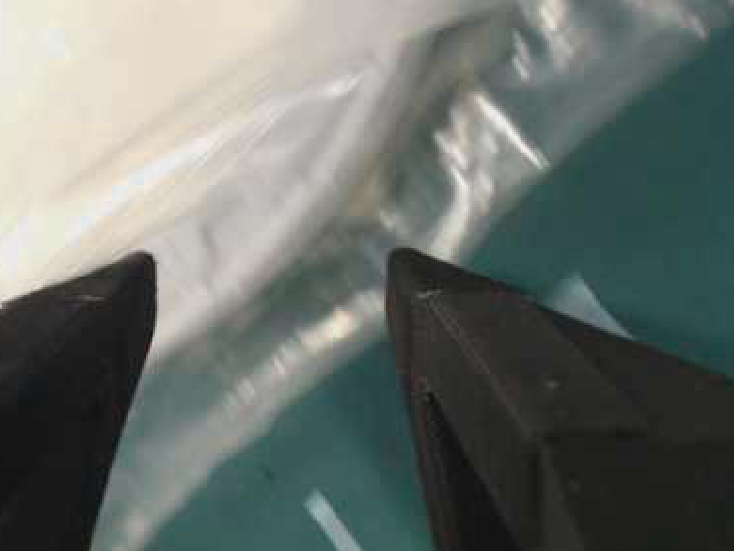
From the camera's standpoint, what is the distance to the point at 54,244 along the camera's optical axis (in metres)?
0.195

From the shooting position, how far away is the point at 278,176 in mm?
182

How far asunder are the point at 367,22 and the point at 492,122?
0.073 feet

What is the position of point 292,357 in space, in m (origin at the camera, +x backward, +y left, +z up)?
(-0.184, 0.011, -0.012)

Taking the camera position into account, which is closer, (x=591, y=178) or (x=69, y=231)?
(x=591, y=178)

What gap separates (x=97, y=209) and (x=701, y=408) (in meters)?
0.119

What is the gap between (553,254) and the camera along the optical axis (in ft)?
0.563

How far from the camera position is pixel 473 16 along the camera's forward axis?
0.563 feet

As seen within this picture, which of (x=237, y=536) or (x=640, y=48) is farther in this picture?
(x=237, y=536)

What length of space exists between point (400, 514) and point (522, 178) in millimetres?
50

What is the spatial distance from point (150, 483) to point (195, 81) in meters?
0.061

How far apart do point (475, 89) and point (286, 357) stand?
1.84 inches

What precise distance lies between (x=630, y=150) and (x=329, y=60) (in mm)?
43

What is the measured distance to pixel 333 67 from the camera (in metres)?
0.178

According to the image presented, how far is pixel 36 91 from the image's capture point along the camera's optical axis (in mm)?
194

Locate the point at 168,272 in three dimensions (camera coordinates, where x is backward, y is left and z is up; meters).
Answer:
(-0.189, 0.030, 0.000)

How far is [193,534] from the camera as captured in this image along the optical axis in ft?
0.628

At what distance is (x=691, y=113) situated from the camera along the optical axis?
6.48 inches

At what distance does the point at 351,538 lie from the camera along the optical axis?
0.600 feet

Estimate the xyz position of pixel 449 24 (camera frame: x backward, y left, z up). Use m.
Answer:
(-0.173, -0.011, 0.034)

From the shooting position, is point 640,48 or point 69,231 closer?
point 640,48
